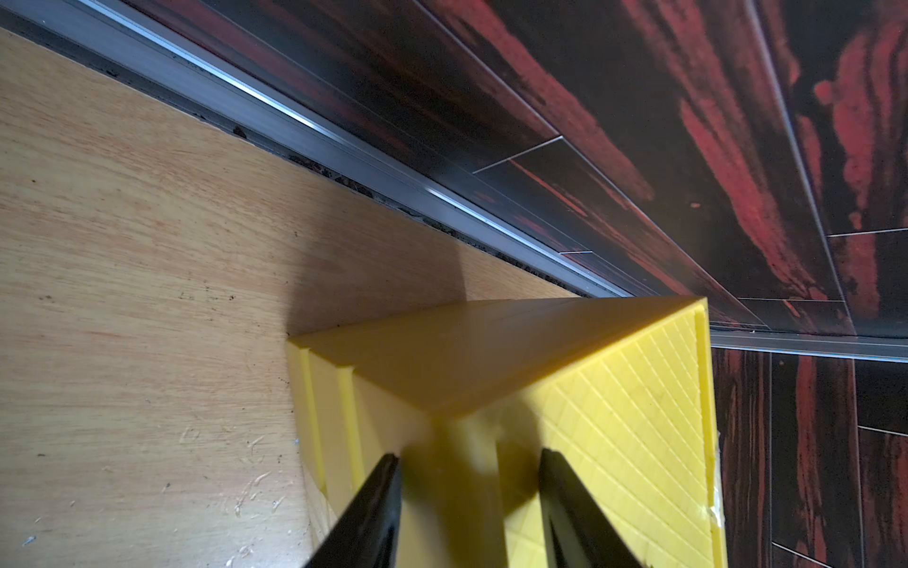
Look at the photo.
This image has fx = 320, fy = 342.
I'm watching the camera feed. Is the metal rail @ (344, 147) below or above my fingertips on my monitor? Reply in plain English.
In the image, the metal rail @ (344, 147) is above the fingertips.
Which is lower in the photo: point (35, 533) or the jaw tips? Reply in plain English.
In the photo, point (35, 533) appears lower than the jaw tips.
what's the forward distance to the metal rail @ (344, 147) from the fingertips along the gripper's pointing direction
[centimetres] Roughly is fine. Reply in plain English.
Depth-wise, along the approach, the metal rail @ (344, 147) lies in front of the fingers by 27 centimetres.
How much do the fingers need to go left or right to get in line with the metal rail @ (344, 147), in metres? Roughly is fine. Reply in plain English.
The side offset from the fingertips to the metal rail @ (344, 147) works out to 0.11 metres left.
